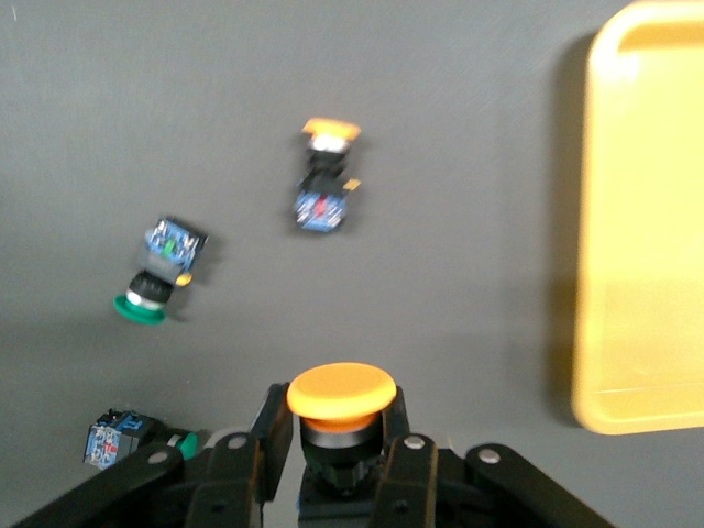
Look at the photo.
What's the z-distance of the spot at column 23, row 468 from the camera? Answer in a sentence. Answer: The z-distance from the camera to the spot at column 23, row 468 is 14.2 inches.
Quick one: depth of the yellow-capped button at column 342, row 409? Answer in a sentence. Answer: The yellow-capped button at column 342, row 409 has a depth from the camera of 5.3 inches.
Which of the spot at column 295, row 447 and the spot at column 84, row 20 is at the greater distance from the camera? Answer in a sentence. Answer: Comparing how far the spot at column 295, row 447 and the spot at column 84, row 20 are from the camera, the farther is the spot at column 295, row 447.
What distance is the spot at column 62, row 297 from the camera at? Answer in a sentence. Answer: The distance between the camera and the spot at column 62, row 297 comes out to 13.2 inches.
